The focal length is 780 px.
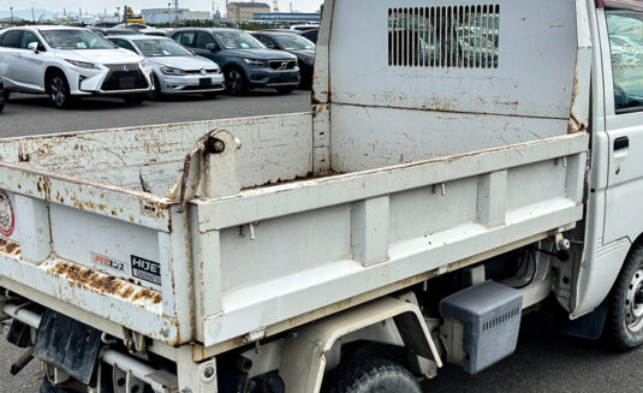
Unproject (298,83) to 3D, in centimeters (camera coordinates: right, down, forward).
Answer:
(-61, -308, 2158)

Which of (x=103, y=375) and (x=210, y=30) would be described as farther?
(x=210, y=30)

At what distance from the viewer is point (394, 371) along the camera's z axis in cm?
317

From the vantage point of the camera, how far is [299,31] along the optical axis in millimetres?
27772

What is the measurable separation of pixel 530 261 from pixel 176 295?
245cm

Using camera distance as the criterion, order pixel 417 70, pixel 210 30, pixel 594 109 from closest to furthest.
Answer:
pixel 594 109
pixel 417 70
pixel 210 30

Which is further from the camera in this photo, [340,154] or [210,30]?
[210,30]

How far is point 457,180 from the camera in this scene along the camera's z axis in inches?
130

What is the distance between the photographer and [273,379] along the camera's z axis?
9.37 ft

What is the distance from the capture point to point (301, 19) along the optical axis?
76.4 metres

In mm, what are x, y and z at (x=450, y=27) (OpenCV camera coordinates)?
(759, -996, 4613)

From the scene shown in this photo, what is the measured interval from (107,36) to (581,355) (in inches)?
718

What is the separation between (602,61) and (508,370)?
1902 millimetres

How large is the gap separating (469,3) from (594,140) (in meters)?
1.09

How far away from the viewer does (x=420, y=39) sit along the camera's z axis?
15.6 ft

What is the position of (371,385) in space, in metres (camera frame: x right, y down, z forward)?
(0.20, 0.75, 3.06)

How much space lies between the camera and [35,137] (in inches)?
157

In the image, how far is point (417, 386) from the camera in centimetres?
331

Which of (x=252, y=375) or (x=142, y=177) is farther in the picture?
(x=142, y=177)

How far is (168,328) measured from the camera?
2464 mm

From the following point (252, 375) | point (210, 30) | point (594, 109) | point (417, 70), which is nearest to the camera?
point (252, 375)

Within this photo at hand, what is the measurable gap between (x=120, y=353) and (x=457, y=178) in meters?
1.51

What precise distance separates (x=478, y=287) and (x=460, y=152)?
1.20m
